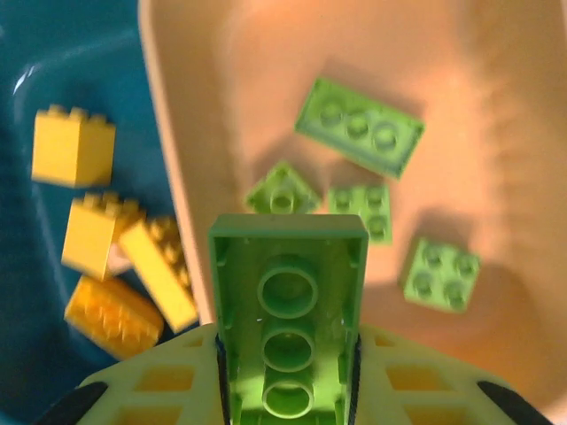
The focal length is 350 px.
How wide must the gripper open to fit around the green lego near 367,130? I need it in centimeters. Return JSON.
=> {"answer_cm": 3.2}
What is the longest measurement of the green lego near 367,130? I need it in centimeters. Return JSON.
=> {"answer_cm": 6.4}
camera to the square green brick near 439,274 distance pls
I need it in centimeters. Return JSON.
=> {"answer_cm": 17.7}
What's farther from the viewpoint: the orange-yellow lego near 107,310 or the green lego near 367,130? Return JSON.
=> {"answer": "orange-yellow lego"}
